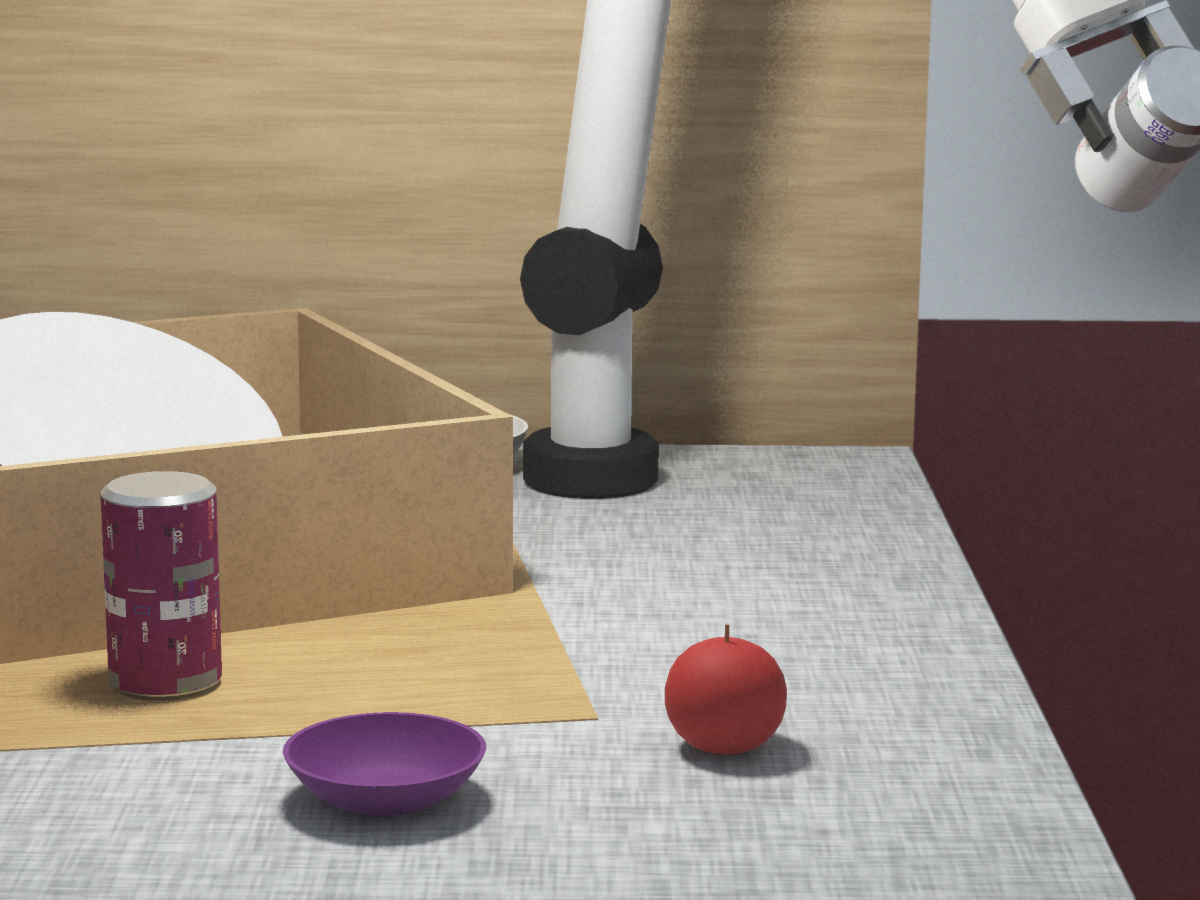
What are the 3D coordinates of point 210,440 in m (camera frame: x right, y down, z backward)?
(-0.270, -0.007, -1.717)

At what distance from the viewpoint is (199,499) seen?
141.4 cm

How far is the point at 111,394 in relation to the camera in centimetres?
172.1

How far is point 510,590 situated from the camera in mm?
1636

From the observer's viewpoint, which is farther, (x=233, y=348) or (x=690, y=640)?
(x=233, y=348)

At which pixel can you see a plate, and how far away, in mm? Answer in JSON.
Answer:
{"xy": [114, 391], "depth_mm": 1726}

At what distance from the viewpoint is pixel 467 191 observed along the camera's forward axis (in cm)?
204.4

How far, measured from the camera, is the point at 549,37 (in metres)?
2.01

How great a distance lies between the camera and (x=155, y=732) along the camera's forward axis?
138.4cm

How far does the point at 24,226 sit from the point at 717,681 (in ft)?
3.12

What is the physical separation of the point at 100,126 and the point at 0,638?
0.66m

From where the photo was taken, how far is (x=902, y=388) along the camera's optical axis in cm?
208.6

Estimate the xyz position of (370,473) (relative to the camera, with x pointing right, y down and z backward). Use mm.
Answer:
(-146, 15, -1572)

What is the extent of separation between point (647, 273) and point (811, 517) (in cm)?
22.3

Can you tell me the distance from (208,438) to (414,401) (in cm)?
14.5

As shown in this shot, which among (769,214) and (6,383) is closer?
(6,383)

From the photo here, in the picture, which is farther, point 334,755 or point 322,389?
point 322,389

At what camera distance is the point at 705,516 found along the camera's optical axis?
5.987ft
